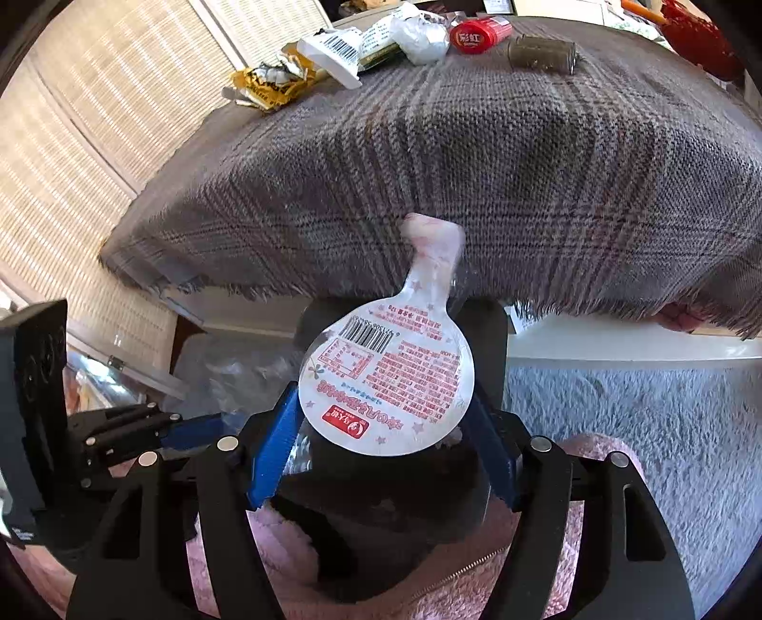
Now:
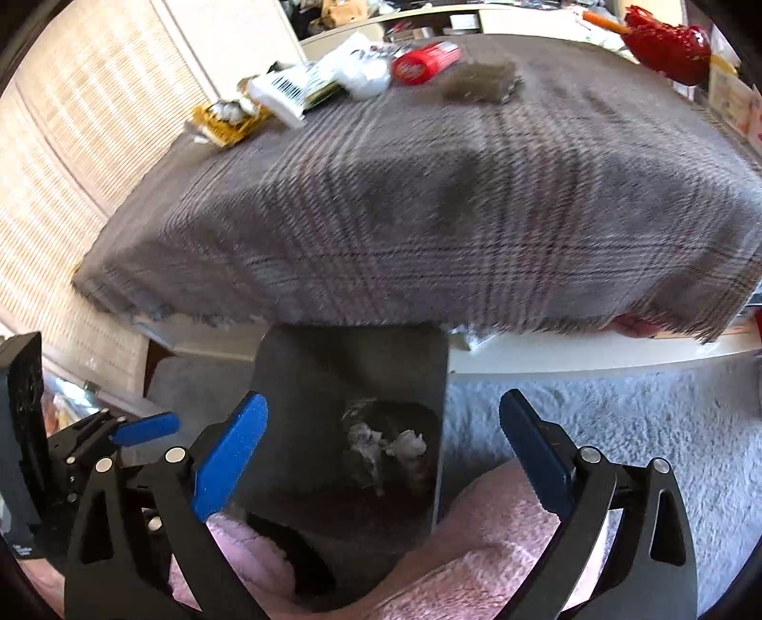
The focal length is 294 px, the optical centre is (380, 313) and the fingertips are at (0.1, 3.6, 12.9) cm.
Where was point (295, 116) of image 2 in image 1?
[351, 75]
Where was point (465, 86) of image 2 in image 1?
[531, 54]
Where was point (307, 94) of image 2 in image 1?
[362, 56]
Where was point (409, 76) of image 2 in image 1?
[468, 44]
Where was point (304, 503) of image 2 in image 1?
[339, 488]
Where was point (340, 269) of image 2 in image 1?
[401, 233]
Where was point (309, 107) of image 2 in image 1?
[363, 69]
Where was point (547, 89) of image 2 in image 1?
[605, 68]
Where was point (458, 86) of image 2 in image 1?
[523, 55]
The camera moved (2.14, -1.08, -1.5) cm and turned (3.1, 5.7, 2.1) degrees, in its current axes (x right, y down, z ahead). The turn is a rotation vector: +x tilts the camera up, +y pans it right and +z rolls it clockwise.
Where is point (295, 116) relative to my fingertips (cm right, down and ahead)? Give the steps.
Same point in image 1: (351, 75)
Lens distortion: too large to triangulate
Depth ≈ 18.3 cm
Right of the camera ≈ -6.6 cm
Down from the camera ≈ -15.2 cm
From the fingertips = (right, down, depth) - fingertips = (-6.6, -15.2, 18.3) - (0.1, 3.6, 12.9) = (-6.7, -18.8, 5.4) cm
Between the fingers? no
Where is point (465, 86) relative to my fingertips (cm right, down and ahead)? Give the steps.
Same point in image 1: (531, 54)
Lens distortion: too large to triangulate
Depth ≈ 13.4 cm
Right of the camera ≈ 5.2 cm
Down from the camera ≈ -13.9 cm
From the fingertips = (right, down, depth) - fingertips = (5.2, -13.9, 13.4) - (0.1, 3.6, 12.9) = (5.1, -17.5, 0.5) cm
Between the fingers? no
